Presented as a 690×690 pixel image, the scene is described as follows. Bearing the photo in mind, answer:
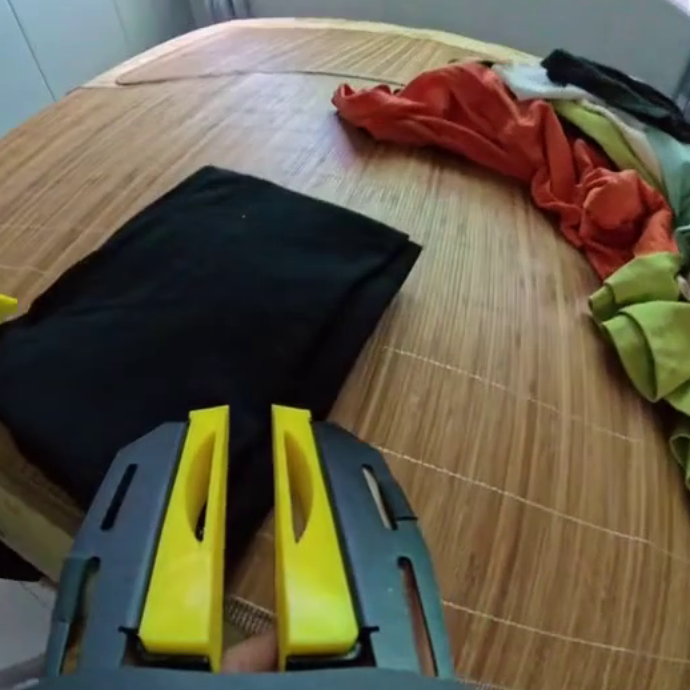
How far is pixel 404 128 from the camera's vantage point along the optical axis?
633 millimetres

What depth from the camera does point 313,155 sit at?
2.015 ft

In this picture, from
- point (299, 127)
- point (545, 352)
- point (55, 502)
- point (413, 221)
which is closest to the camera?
point (55, 502)

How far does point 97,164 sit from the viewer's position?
2.067ft

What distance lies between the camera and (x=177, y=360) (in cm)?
31.4

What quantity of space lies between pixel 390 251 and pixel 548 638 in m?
0.391

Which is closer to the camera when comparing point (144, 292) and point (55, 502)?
point (55, 502)

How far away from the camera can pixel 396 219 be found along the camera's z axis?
510mm

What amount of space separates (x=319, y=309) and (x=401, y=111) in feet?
1.611

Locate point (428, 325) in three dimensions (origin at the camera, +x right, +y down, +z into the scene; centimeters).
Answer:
(8.8, -2.2, 40.0)

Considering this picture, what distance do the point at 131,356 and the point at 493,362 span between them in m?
0.361

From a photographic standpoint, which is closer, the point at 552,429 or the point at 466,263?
the point at 552,429

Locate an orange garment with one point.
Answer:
(532, 135)

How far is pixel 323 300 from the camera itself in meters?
0.358

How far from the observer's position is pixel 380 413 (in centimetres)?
33.0

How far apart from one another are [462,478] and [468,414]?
0.063 metres

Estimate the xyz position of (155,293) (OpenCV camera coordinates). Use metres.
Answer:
(-0.195, -0.061, 0.358)

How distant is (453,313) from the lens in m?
0.415

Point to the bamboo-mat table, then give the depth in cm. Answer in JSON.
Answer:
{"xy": [492, 408], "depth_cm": 34.8}
